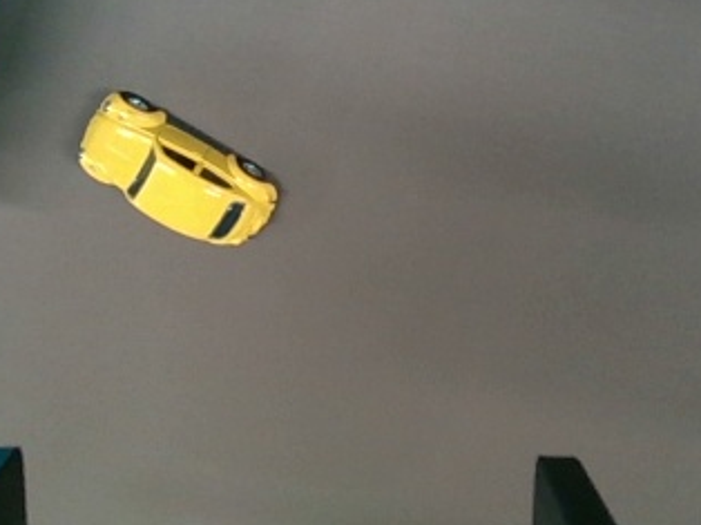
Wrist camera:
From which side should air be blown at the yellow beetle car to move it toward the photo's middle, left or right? Left.
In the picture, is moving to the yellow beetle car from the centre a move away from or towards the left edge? Towards.
